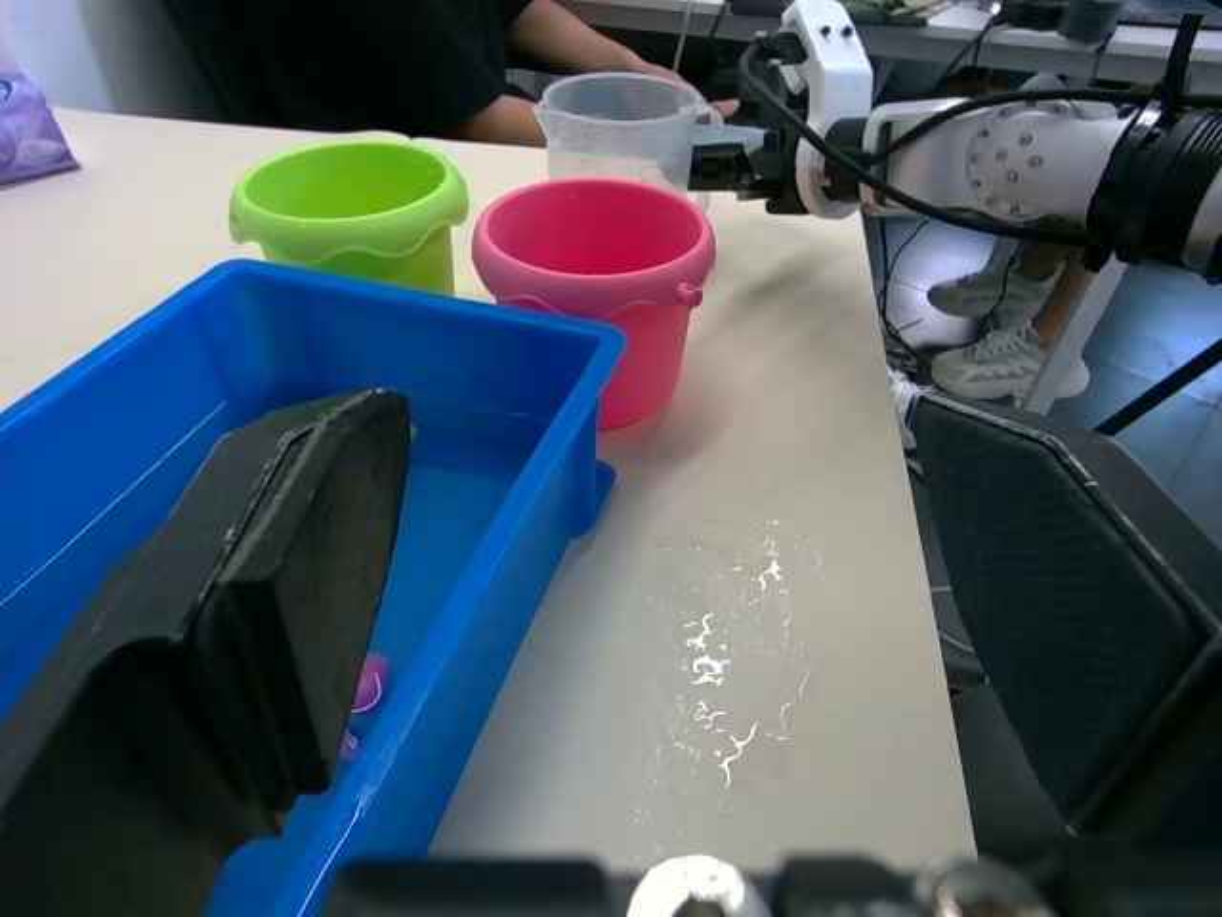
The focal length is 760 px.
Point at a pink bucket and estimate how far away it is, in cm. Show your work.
Location: (617, 253)
Endpoints: (540, 184), (680, 356)
Apparent size = √((680 − 540)² + (356 − 184)²) = 222 px
Actual size ≈ 11.5 cm
Depth = focal length × actual size / apparent size = 760 × 11.5 / 222 = 39.4 cm
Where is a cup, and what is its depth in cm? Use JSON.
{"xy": [358, 191], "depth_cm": 42.3}
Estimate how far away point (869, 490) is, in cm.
35.1
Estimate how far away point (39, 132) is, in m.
0.596
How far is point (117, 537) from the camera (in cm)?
30.1
